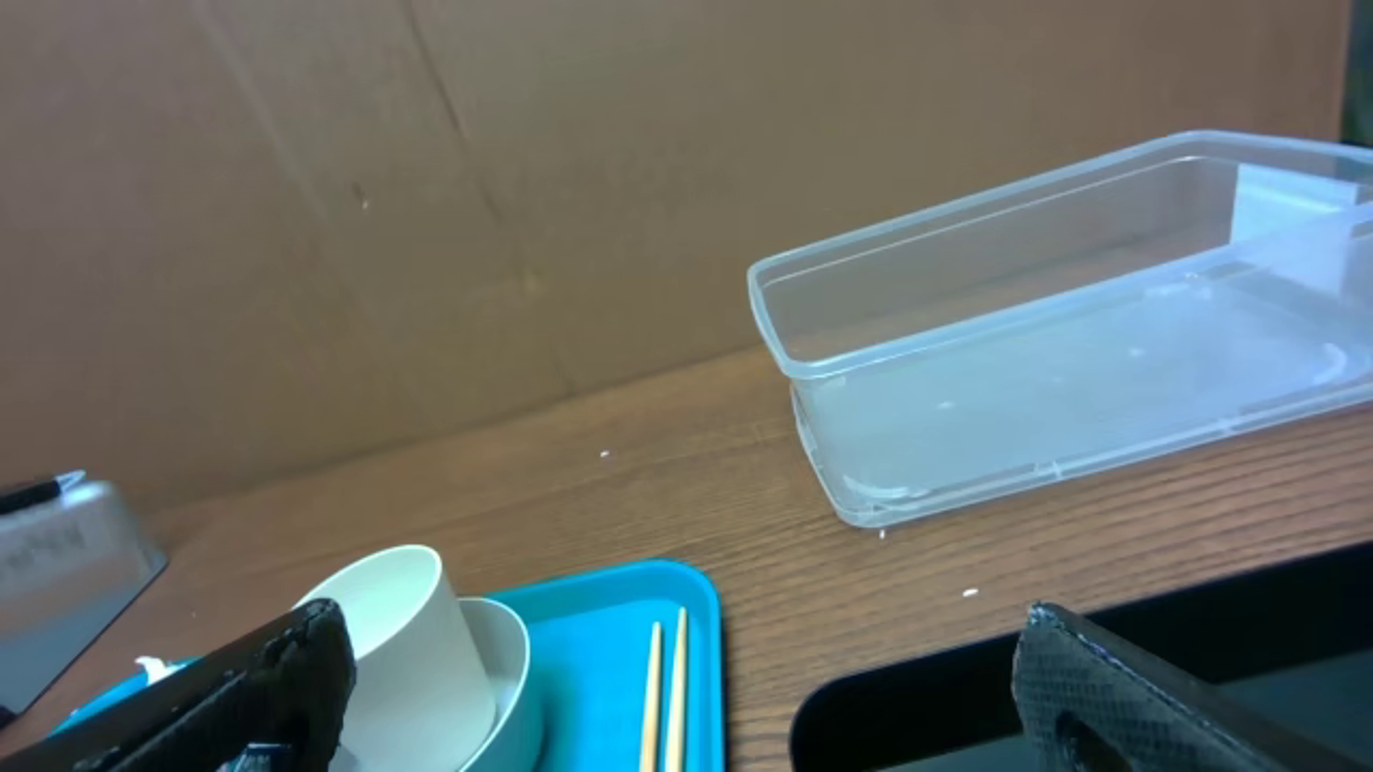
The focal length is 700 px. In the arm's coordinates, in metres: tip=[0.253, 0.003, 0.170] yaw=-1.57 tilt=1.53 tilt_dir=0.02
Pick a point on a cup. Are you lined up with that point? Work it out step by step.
Cup: pixel (421, 704)
Going straight down, the gripper lands: below the image
Offset right in the image ~ -0.150 m
Offset up in the image ~ 0.119 m
Image right, in the arm's axes = (cos(yaw), sin(yaw)) = (cos(-1.57), sin(-1.57)) = (0.001, -1.000)
Image up, in the arm's axes = (-sin(yaw), cos(yaw)) = (1.000, 0.001)
Move = offset right * image right + offset up * image up = -0.150 * (0.001, -1.000) + 0.119 * (1.000, 0.001) = (0.119, 0.150) m
Target = tip + move = (0.253, 0.003) + (0.119, 0.150) = (0.372, 0.153) m
Length of the move = sqrt(0.119**2 + 0.150**2) = 0.191 m
Lined up (within 0.02 m)? 0.191 >= 0.02, so no
